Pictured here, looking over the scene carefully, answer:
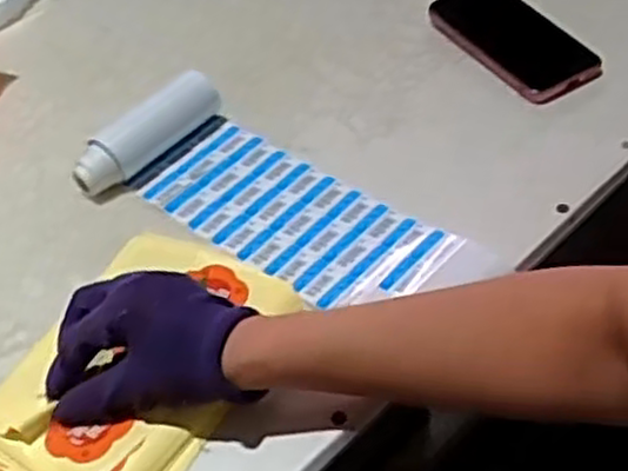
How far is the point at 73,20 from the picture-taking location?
0.886 m

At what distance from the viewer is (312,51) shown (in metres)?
0.799

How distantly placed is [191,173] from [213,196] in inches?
1.17

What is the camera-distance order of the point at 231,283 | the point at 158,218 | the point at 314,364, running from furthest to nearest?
the point at 158,218, the point at 231,283, the point at 314,364

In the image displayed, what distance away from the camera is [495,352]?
0.488m

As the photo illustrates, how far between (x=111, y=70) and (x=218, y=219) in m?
0.255

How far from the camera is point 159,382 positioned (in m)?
0.516

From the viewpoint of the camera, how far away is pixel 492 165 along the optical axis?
688 millimetres

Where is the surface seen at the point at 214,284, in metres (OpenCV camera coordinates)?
(-0.069, 0.034, 0.606)

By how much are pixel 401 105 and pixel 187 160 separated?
0.629 ft

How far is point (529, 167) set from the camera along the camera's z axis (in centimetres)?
68.1

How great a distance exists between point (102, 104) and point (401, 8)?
0.303 metres

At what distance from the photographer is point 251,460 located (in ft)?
1.753

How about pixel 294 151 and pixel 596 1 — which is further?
pixel 596 1

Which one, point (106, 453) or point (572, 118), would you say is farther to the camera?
point (572, 118)

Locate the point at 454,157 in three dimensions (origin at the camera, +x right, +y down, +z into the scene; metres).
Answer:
(0.114, -0.064, 0.696)

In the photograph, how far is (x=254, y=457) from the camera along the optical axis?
1.757ft

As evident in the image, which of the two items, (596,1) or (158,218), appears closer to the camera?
(158,218)

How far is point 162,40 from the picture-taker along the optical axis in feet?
2.822

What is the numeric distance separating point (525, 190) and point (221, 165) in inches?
9.70

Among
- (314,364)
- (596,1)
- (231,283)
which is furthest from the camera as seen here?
(596,1)

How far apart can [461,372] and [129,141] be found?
34.5 cm

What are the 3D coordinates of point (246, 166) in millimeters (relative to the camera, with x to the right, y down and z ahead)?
(-55, -57, 711)
